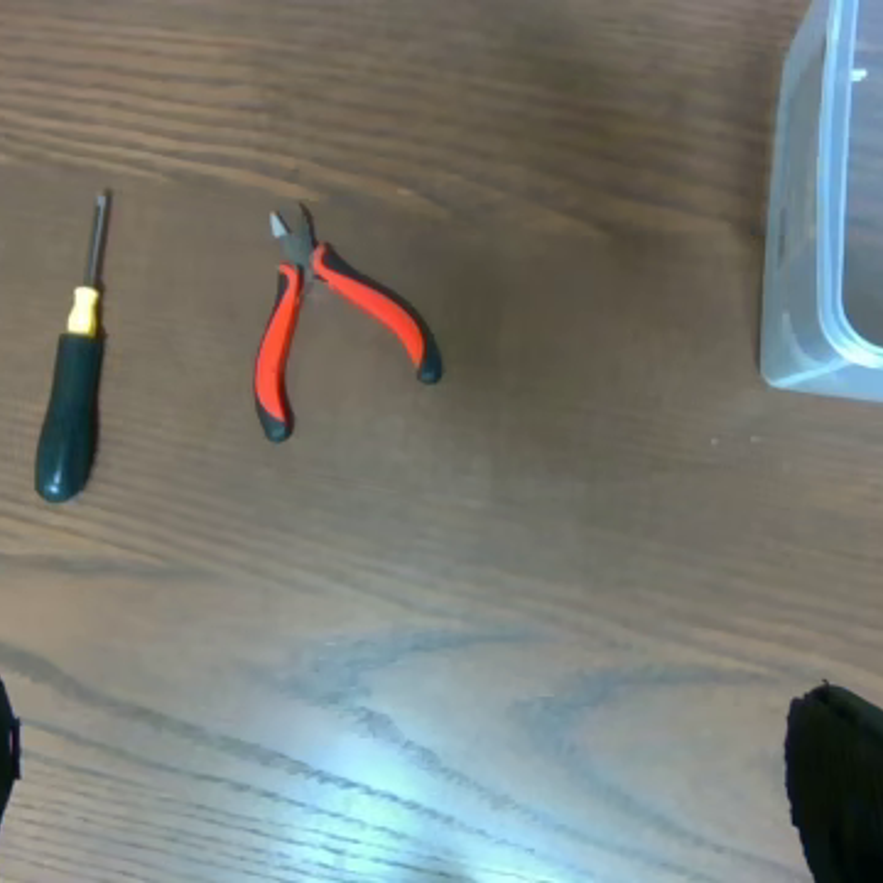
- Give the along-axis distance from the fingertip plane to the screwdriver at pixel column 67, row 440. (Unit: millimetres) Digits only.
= 250
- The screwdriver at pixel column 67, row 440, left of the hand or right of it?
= left
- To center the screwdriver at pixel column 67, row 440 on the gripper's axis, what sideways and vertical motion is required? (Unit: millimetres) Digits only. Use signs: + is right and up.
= (-151, -84)
